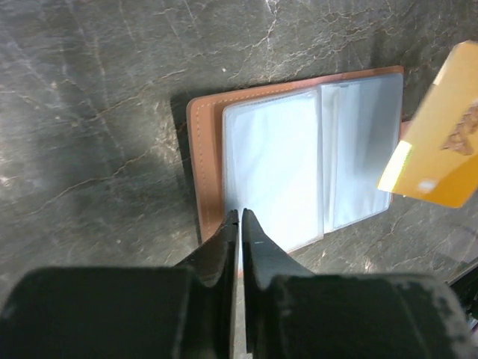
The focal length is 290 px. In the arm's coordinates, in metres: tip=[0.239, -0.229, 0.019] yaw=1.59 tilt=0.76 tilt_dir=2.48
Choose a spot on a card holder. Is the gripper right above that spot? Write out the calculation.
Card holder: pixel (290, 160)
Spot straight below the gripper: (227, 210)
Error right in the picture ≈ 0.035 m
Error up in the picture ≈ 0.026 m
Picture right, in the arm's axes = (cos(yaw), sin(yaw)) = (cos(1.59), sin(1.59)) = (-0.019, 1.000)
Picture up, in the arm's axes = (-sin(yaw), cos(yaw)) = (-1.000, -0.019)
Move = error right * picture right + error up * picture up = 0.035 * (-0.019, 1.000) + 0.026 * (-1.000, -0.019) = (-0.027, 0.035) m
New position = tip + move = (0.239, -0.229) + (-0.027, 0.035) = (0.212, -0.194) m
Distance to move = sqrt((-0.027)^2 + 0.035^2) = 0.044 m
Lined up (within 0.02 m)? 0.044 >= 0.02, so no
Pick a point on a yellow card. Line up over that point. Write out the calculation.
Yellow card: pixel (441, 160)
Spot straight below the gripper: (227, 210)
Error right in the picture ≈ 0.110 m
Error up in the picture ≈ 0.025 m
Picture right, in the arm's axes = (cos(yaw), sin(yaw)) = (cos(1.59), sin(1.59)) = (-0.019, 1.000)
Picture up, in the arm's axes = (-sin(yaw), cos(yaw)) = (-1.000, -0.019)
Move = error right * picture right + error up * picture up = 0.110 * (-0.019, 1.000) + 0.025 * (-1.000, -0.019) = (-0.027, 0.110) m
New position = tip + move = (0.239, -0.229) + (-0.027, 0.110) = (0.212, -0.119) m
Distance to move = sqrt((-0.027)^2 + 0.110^2) = 0.113 m
Lined up to begin with (within 0.02 m)? 0.113 >= 0.02, so no
